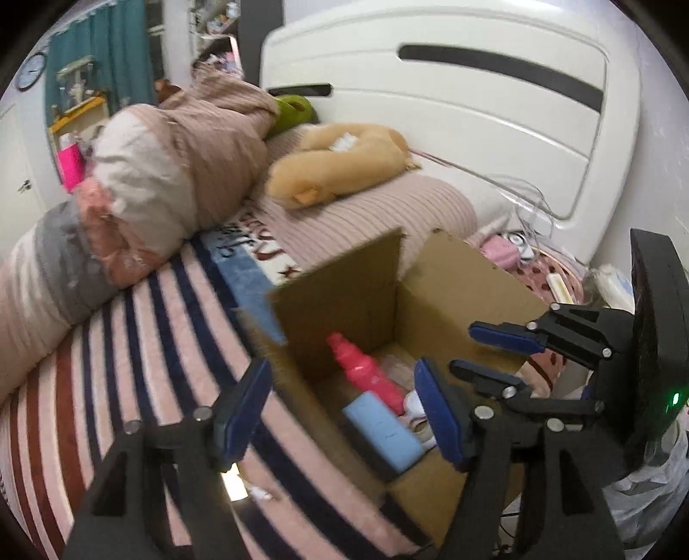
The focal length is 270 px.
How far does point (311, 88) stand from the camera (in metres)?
0.790

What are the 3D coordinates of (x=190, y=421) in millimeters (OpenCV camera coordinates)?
(-52, 44, 70)

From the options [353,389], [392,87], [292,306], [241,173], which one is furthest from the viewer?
[392,87]

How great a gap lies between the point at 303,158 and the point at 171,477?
0.549m

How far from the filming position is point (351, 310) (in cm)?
25.3

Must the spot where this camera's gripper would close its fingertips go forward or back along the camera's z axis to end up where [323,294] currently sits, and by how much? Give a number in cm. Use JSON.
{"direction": "forward", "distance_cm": 8.4}

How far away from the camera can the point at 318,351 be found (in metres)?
0.264

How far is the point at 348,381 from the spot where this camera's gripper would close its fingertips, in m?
0.198

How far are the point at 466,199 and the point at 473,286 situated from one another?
0.881 ft

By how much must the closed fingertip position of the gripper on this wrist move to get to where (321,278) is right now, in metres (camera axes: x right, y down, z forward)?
(-0.017, -0.045, 0.072)

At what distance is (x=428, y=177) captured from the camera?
46.0cm

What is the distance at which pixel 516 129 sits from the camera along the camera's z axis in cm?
39.6

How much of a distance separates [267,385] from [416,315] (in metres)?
0.199

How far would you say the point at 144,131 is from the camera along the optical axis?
0.316 meters

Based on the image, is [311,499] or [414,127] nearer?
[311,499]

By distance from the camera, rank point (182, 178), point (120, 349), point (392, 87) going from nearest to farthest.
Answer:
point (120, 349)
point (182, 178)
point (392, 87)

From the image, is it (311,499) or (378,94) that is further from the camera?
(378,94)

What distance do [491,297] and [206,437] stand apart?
0.738ft

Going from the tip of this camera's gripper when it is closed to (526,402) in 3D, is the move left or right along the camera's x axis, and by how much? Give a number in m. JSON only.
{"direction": "right", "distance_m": 0.105}

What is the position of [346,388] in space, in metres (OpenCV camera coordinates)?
(0.004, 0.119, 0.307)

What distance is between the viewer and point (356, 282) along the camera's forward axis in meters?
0.231

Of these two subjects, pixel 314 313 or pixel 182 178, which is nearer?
pixel 314 313

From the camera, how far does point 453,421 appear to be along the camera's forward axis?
75 millimetres

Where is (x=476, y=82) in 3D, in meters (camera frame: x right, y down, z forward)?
(0.302, -0.474, 0.401)

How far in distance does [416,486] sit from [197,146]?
0.605m

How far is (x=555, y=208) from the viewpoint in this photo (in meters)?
0.407

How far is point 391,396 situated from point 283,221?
396mm
